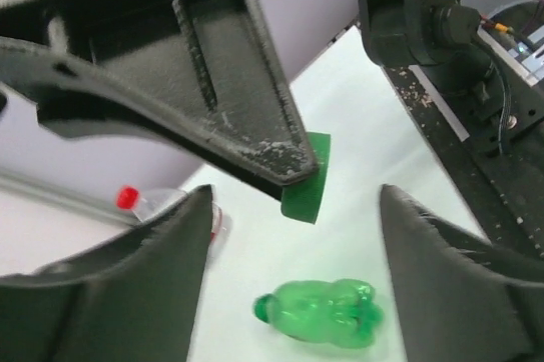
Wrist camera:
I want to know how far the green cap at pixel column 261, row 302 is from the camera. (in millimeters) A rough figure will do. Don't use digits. Four hundred forty-eight millimetres
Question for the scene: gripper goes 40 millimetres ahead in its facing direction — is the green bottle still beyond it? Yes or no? No
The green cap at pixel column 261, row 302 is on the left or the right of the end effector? Left
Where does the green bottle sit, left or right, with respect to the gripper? Right
